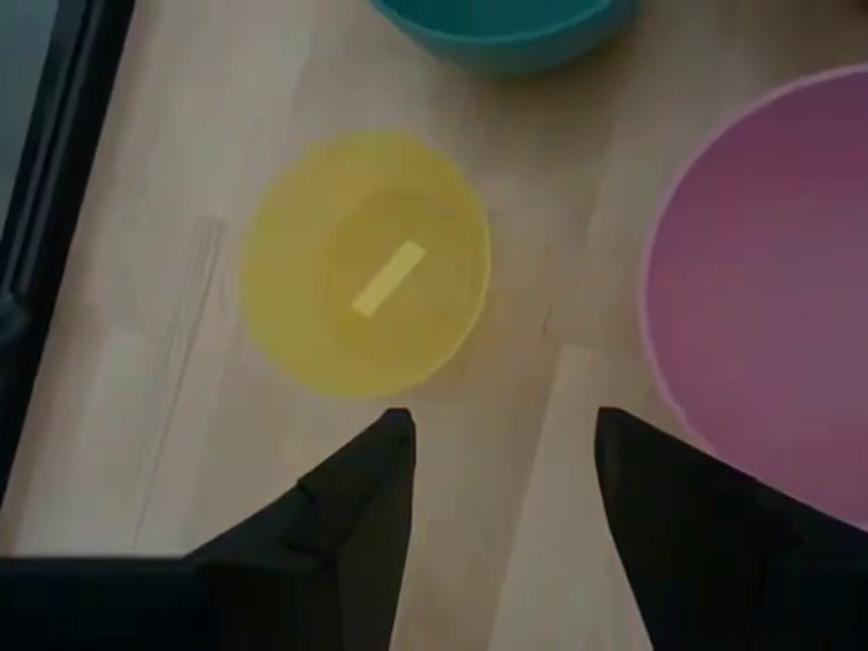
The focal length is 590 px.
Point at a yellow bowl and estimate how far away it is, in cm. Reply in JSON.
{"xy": [367, 286], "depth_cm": 30.2}
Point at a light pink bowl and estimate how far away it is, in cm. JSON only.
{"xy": [832, 288], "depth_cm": 25.4}
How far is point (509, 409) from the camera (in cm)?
28.2
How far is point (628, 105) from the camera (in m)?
0.28
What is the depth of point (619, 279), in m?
0.28
